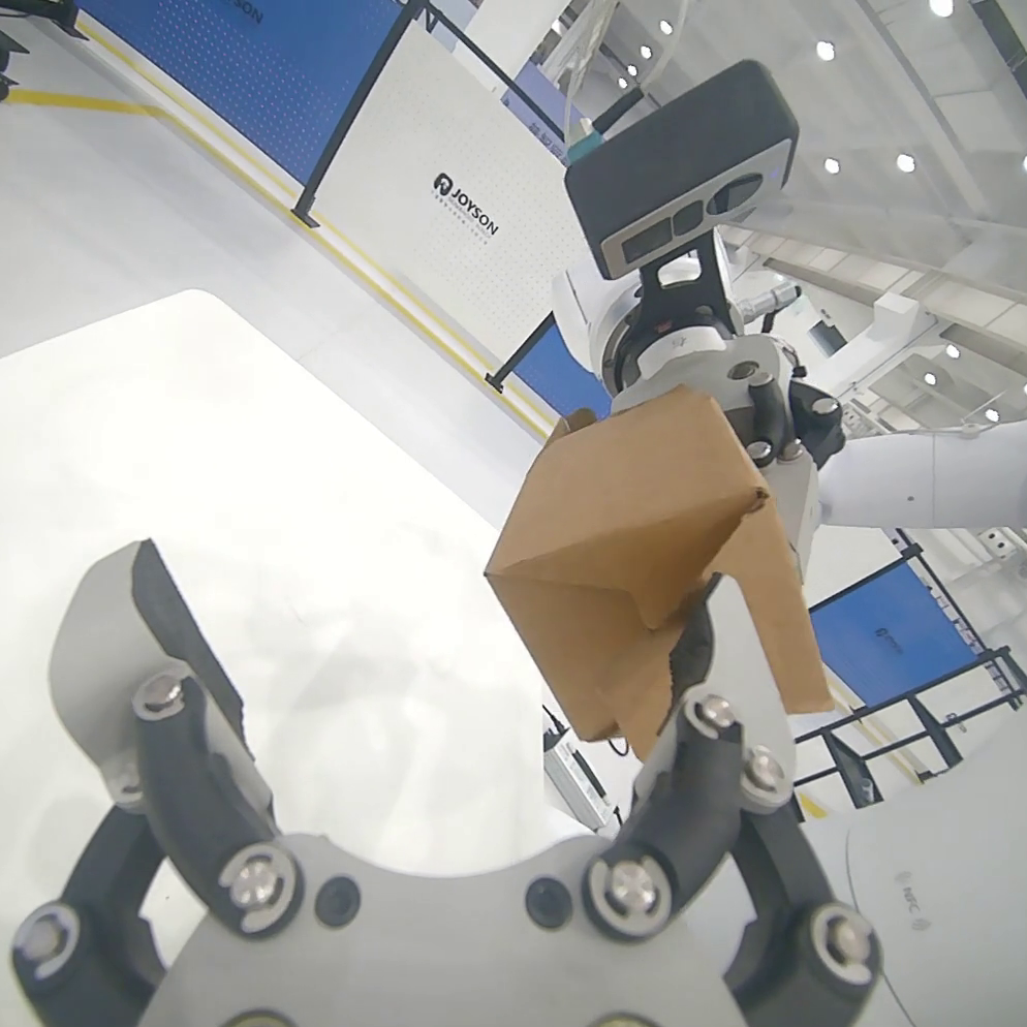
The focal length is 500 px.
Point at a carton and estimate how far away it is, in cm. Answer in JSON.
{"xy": [634, 538], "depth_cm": 13.3}
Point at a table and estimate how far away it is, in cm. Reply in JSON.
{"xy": [26, 497], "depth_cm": 31.7}
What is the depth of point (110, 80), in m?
2.217
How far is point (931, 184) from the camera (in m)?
3.899
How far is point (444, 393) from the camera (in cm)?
252.3
